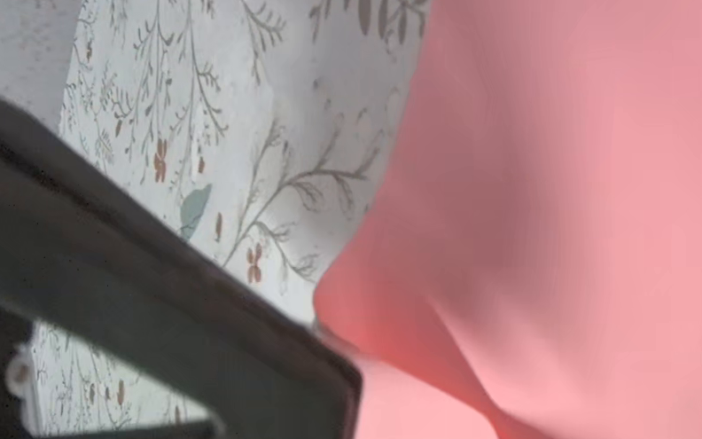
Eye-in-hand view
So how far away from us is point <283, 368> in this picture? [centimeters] 7.8 centimeters
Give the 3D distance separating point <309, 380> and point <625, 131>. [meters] 0.052 meters
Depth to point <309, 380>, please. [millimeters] 78 millimeters
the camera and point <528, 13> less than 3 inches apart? nope
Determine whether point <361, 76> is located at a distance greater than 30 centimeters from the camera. nope
